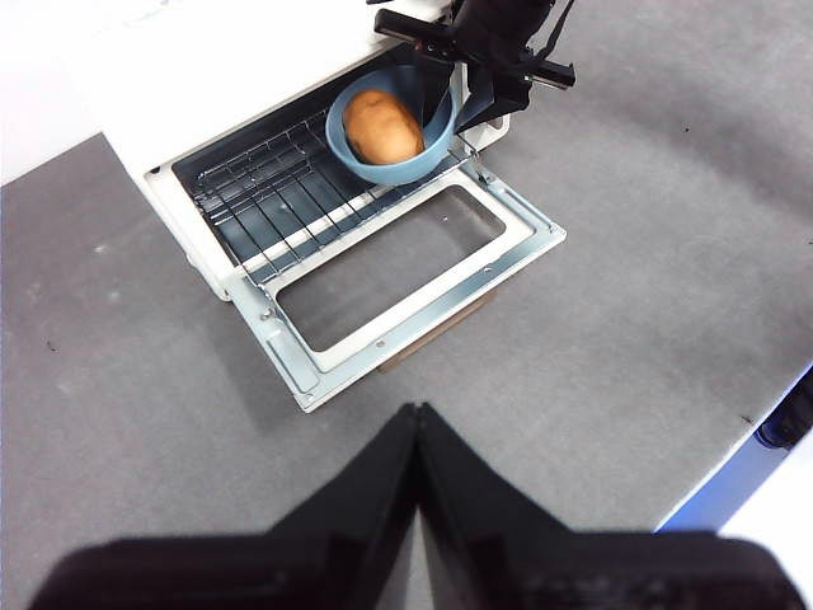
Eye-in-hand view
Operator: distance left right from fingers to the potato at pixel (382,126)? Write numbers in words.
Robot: Left: three centimetres
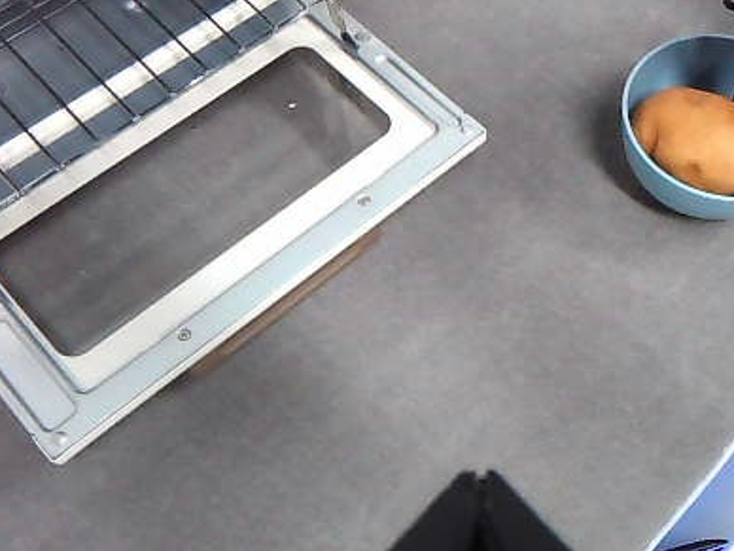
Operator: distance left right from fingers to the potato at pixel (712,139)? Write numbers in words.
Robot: Right: fourteen centimetres
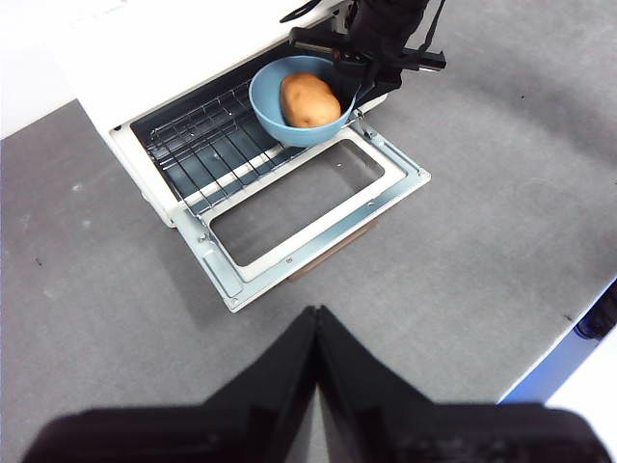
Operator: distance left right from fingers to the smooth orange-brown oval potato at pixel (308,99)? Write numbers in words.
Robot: Left: one centimetre
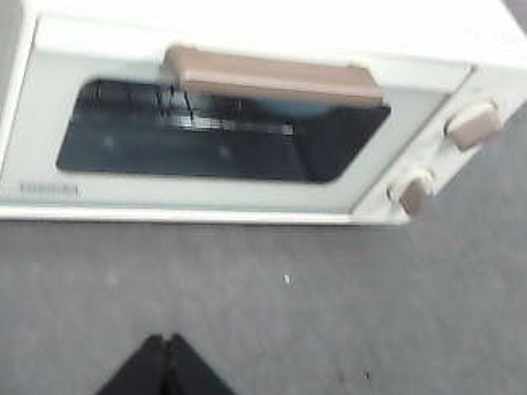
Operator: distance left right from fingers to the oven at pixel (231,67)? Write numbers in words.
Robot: Right: four centimetres
